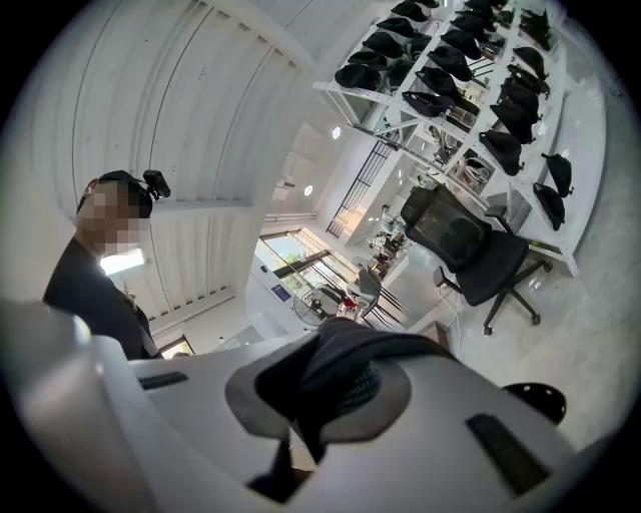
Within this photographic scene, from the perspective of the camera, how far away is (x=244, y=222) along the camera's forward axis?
6.797ft

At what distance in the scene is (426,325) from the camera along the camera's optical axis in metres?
1.346

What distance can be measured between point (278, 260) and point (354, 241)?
13.509 ft

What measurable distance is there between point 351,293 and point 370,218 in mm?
5680

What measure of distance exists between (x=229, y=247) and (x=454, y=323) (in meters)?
3.160

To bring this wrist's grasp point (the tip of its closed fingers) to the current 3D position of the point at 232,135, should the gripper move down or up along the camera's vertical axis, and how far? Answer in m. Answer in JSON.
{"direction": "up", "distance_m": 1.376}

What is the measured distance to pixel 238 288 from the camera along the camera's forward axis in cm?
278.0

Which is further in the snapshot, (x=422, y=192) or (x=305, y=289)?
(x=305, y=289)

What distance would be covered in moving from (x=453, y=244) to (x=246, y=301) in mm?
3482

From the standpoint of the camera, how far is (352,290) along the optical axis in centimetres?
197.8

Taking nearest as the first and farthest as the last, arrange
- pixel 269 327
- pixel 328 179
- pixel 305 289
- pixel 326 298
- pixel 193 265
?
pixel 193 265
pixel 269 327
pixel 326 298
pixel 305 289
pixel 328 179

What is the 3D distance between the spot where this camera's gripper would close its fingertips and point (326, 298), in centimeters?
389.0

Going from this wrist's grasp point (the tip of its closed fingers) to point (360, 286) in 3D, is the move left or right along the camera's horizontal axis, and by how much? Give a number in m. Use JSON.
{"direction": "right", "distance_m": 0.463}

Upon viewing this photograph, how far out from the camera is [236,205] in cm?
177.1

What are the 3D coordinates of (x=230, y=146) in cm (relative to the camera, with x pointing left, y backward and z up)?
(103.6, -129.7, 123.6)

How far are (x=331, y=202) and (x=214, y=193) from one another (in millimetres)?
6217

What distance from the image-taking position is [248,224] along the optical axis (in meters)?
2.113

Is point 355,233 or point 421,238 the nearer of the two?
point 421,238

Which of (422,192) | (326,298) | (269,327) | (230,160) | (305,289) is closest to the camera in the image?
(422,192)

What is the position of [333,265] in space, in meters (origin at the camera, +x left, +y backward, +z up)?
(-0.360, -6.186, -0.287)

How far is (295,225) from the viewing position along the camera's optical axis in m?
7.033

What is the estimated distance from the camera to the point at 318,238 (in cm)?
696.8

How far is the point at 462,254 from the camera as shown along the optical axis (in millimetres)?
967

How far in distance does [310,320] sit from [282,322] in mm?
682

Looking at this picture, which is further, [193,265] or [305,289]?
[305,289]

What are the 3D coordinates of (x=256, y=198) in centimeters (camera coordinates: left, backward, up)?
(93.2, -191.6, 82.0)

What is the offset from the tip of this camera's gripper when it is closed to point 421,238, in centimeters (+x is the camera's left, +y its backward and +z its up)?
(-85.2, -108.0, 22.0)
